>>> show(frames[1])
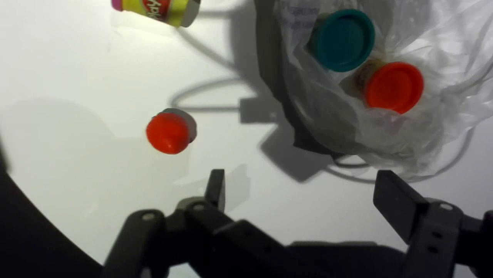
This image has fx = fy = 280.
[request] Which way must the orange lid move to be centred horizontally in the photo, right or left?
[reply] Left.
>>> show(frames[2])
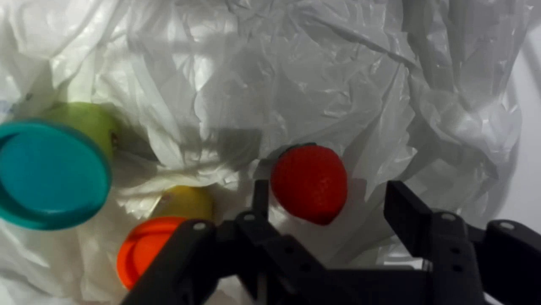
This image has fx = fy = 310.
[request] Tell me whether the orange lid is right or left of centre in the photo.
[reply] Left.
